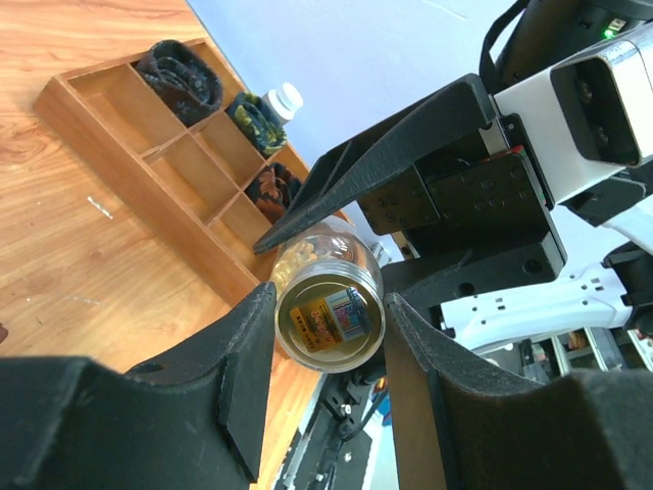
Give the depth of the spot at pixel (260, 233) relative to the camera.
46.8 cm

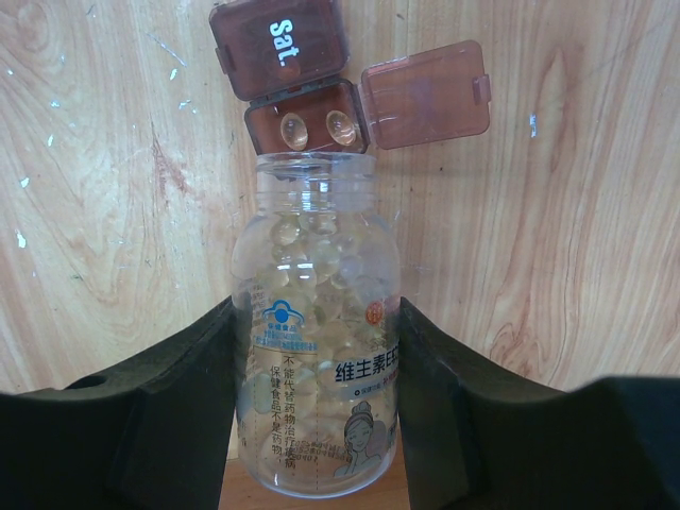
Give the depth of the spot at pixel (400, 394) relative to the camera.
12.2 cm

